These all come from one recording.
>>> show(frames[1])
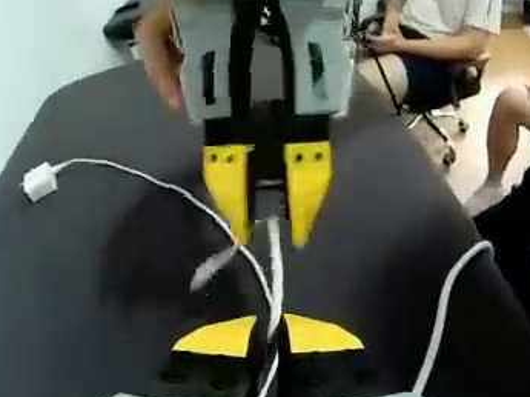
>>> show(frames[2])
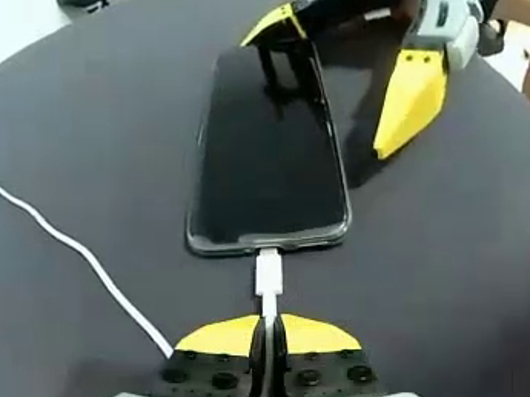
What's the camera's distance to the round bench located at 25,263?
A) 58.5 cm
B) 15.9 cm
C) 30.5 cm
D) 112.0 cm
B
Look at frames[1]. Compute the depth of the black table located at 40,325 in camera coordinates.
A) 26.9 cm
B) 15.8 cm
A
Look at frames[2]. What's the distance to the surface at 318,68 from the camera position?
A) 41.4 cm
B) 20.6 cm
B
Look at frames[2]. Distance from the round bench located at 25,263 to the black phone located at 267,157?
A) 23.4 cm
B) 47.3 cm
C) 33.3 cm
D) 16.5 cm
D
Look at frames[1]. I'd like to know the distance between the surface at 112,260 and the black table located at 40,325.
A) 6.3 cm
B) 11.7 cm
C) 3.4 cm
B
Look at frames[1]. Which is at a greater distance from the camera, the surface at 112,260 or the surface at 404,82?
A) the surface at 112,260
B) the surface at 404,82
B
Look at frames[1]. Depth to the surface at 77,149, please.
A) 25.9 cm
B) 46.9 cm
B
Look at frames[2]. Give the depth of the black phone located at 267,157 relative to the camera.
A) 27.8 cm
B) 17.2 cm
B
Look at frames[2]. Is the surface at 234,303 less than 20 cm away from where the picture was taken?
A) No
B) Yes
B
